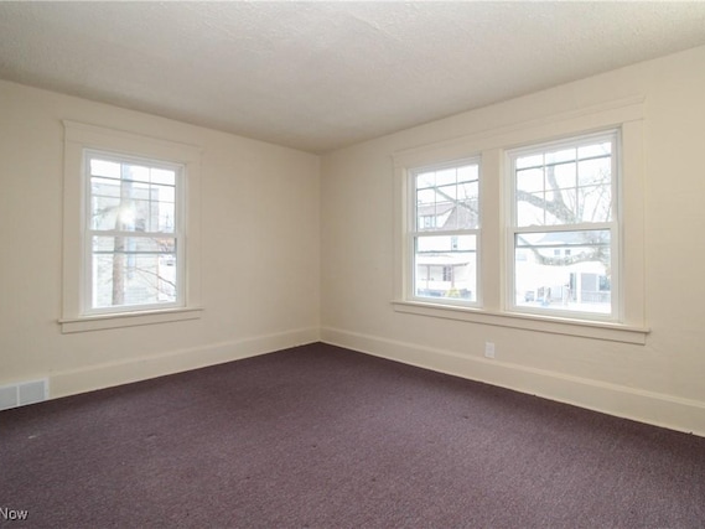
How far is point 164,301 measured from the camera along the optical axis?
12.9 ft

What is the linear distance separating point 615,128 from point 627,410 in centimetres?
206

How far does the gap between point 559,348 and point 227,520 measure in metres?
2.64

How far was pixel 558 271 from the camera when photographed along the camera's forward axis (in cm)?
317

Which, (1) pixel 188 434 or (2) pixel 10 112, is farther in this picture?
(2) pixel 10 112

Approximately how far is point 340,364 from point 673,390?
2770 millimetres

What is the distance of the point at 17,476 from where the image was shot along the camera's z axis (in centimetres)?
208

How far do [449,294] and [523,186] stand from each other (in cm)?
123

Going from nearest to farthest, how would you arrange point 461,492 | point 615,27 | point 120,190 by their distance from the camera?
1. point 461,492
2. point 615,27
3. point 120,190

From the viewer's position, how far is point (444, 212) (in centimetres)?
395

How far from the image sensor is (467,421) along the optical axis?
271 centimetres

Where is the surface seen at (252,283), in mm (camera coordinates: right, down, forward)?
(-1176, 219, 4541)

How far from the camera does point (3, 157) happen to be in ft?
9.85

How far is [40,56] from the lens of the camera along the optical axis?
2639mm

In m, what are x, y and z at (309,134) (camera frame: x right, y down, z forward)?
(-0.48, -1.44, 4.29)

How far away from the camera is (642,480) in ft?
6.60

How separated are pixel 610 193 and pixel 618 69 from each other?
88 cm

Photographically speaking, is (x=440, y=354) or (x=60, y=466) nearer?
(x=60, y=466)

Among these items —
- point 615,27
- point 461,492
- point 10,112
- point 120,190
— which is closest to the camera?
point 461,492

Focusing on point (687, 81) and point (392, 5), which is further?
point (687, 81)

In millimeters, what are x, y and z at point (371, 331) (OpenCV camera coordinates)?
(222, 792, 4565)

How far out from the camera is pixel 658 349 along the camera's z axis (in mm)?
2656

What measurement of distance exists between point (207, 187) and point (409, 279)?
93.8 inches
